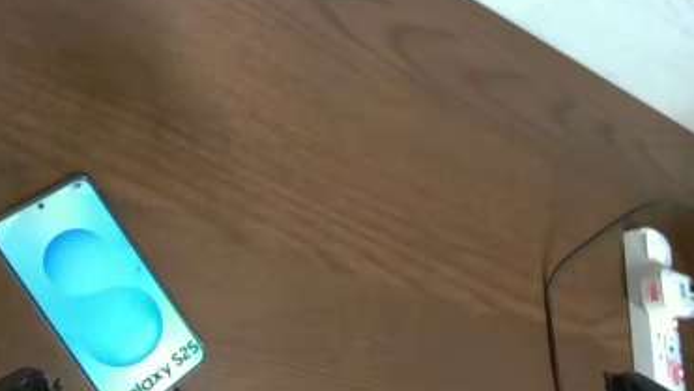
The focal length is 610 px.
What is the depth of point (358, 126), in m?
0.542
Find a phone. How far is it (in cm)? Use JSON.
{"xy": [68, 249], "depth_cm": 37.5}
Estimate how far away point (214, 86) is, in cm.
47.4
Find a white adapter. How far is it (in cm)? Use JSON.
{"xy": [663, 296], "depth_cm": 63.8}
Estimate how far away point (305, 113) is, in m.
0.515
